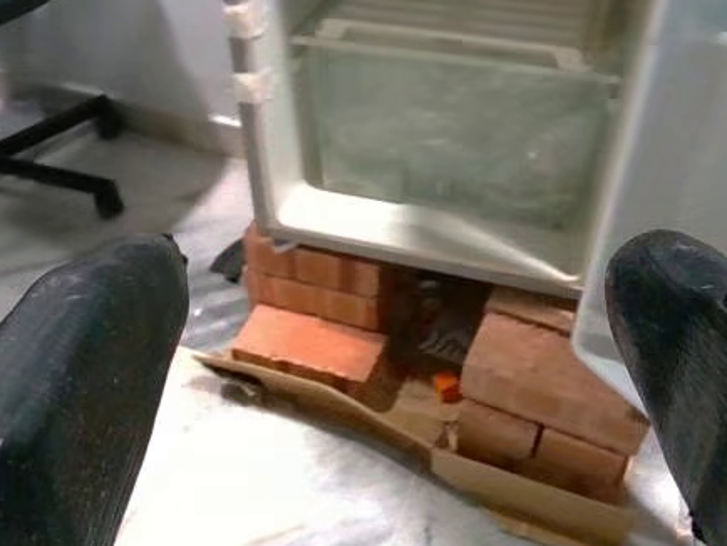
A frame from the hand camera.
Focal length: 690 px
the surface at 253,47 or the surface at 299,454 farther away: surface at 299,454
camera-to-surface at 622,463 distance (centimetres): 79.0
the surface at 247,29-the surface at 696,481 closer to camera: surface at 696,481
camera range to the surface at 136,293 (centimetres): 8.2
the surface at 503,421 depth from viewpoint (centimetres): 82.6
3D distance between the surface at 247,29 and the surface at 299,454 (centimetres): 55.2
